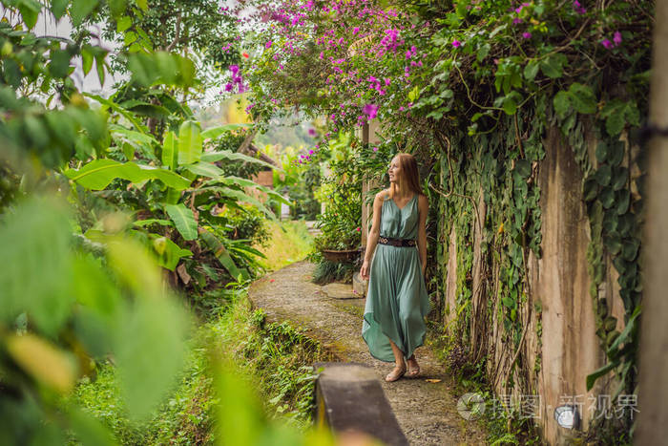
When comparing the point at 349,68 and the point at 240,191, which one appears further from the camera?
the point at 240,191

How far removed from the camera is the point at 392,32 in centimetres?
397

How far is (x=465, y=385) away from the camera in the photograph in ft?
12.6

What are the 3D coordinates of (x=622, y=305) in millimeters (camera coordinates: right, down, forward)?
(1199, 341, 2264)

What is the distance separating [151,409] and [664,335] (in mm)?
488

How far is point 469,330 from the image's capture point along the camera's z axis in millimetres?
4062

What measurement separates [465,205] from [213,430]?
2.57 m

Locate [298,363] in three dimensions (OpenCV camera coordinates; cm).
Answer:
(-31, 122, 474)

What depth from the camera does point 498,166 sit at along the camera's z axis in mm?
3375

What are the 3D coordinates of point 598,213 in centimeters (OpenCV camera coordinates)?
(115, -4, 237)

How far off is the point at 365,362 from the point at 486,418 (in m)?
1.30

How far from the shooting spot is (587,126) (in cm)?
242

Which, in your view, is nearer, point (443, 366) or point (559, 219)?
point (559, 219)

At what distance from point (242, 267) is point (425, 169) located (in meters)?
4.10

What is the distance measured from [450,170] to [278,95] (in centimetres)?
374

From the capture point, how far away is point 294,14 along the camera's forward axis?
22.6 ft

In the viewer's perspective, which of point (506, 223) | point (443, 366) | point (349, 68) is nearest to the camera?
point (506, 223)

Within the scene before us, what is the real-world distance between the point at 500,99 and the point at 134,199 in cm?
364

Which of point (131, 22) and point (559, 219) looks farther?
point (559, 219)

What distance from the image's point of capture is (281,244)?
13.3 m

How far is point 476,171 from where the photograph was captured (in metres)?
3.83

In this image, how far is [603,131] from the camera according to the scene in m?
2.33

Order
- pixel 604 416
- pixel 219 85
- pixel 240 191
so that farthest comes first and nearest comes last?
1. pixel 219 85
2. pixel 240 191
3. pixel 604 416
